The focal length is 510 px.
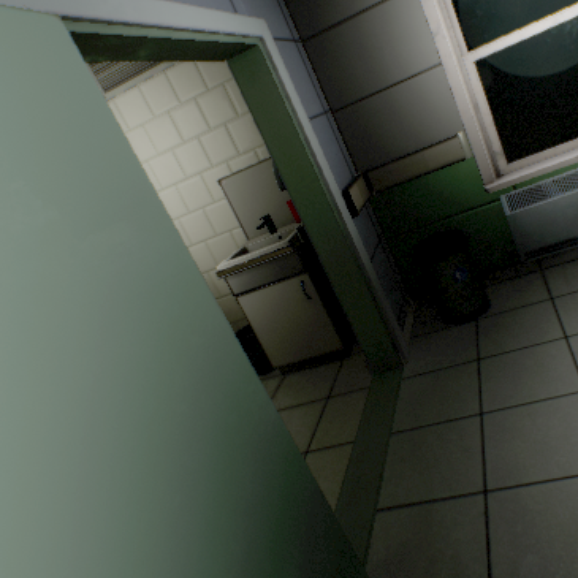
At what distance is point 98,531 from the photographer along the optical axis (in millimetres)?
904

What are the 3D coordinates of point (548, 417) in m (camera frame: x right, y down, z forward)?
(1.19, 0.58, 2.18)

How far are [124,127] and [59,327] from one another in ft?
11.4

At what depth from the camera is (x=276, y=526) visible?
1.37 metres

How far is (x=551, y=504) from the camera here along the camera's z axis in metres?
1.80

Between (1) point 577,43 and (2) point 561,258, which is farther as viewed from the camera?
(2) point 561,258

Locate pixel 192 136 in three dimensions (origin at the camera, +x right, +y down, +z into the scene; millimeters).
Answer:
(-699, -1160, 3937)

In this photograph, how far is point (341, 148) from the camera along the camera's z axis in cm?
349

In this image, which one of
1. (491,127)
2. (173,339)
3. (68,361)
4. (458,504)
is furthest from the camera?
(491,127)

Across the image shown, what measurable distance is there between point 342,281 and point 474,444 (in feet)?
4.00

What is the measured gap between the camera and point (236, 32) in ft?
7.82

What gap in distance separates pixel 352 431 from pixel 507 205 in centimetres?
185

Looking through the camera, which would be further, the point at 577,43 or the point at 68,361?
the point at 577,43

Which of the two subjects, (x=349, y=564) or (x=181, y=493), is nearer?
(x=181, y=493)

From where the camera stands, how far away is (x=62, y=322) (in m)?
0.98

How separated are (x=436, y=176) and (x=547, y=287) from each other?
3.55 feet

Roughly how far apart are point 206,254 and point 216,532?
3.32 m

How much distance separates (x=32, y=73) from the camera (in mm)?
1132

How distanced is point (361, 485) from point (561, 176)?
238 cm

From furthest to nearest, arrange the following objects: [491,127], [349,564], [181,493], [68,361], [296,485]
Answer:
[491,127]
[349,564]
[296,485]
[181,493]
[68,361]

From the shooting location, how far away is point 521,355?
8.83ft

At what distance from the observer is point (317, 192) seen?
2878 millimetres

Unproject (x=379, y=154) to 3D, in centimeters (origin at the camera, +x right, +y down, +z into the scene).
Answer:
(66, -97, 353)
